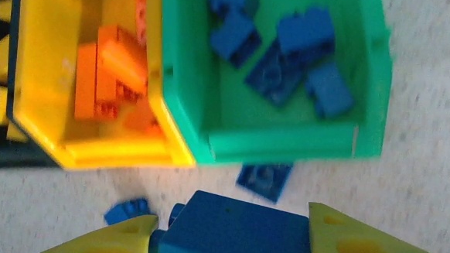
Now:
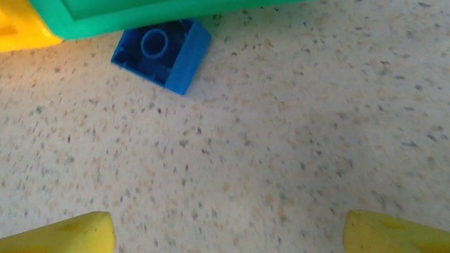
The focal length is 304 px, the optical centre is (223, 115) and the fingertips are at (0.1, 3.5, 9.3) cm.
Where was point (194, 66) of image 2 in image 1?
[283, 183]
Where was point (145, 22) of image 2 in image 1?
[257, 163]
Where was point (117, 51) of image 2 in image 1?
[238, 177]
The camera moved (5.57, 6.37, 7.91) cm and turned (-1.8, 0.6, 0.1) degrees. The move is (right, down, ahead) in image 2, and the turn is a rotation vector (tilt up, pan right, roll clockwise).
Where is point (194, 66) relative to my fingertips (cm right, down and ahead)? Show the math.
In image 1: (283, 183)
Lens distortion: small
Without the rotation = (283, 183) rotated by (1.8, -0.6, -0.1) degrees = (279, 173)
Shift in y = 173 - 66 = 107 px
Pixels from centre = 173 - 115 = 58 px
Depth = (focal length * move down - pixels from centre * move ahead) / shift = (304 * 6.37 - 58 * 7.91) / 107 = (1936.48 - 458.78) / 107 = 1477.7 / 107 = 13.8 cm
Right of the camera = (x - centre x) * depth / focal length = (194 - 223) * 13.8 / 304 = -1.3 cm
Down from the camera = (y - centre y) * depth / focal length = (66 - 115) * 13.8 / 304 = -2.2 cm
Offset = (right, down, depth) - fingertips = (-1.3, -2.2, 13.8) - (0.1, 3.5, 9.3) = (-1.4, -5.7, 4.5) cm
Would closing now pinch that exact spot? no
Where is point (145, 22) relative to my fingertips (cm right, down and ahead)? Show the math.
In image 1: (257, 163)
Lens distortion: small
Without the rotation = (257, 163) rotated by (1.8, -0.6, -0.1) degrees = (254, 153)
Shift in y = 153 - 22 = 131 px
Pixels from centre = 153 - 115 = 38 px
Depth = (focal length * move down - pixels from centre * move ahead) / shift = (304 * 6.37 - 38 * 7.91) / 131 = (1936.48 - 300.58) / 131 = 1635.9 / 131 = 12.5 cm
Right of the camera = (x - centre x) * depth / focal length = (145 - 223) * 12.5 / 304 = -3.2 cm
Down from the camera = (y - centre y) * depth / focal length = (22 - 115) * 12.5 / 304 = -3.8 cm
Offset = (right, down, depth) - fingertips = (-3.2, -3.8, 12.5) - (0.1, 3.5, 9.3) = (-3.3, -7.3, 3.2) cm
Would closing now pinch that exact spot? no
